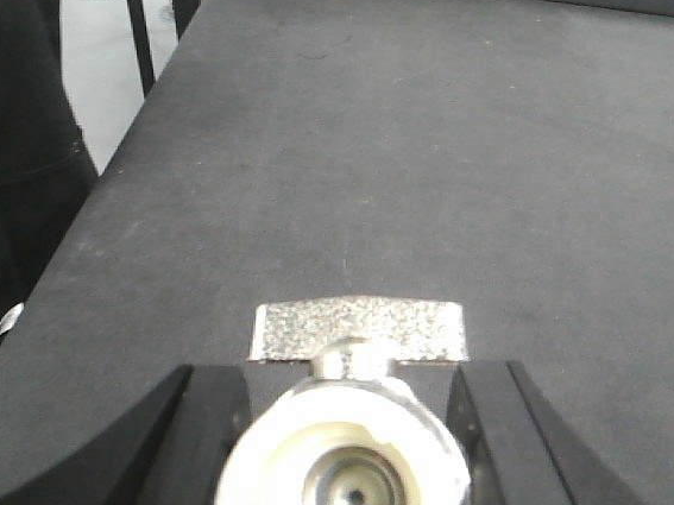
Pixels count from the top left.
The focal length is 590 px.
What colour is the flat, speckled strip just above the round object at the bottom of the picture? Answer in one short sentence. The strip is silver.
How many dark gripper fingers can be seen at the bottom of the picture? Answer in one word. Two
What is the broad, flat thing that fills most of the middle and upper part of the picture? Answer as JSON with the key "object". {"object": "tabletop"}
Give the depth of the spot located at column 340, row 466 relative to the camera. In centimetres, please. 10.4 cm.
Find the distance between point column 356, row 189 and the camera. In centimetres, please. 56.2 cm.
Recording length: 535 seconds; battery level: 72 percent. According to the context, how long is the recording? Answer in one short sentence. The recording is 535 seconds long.
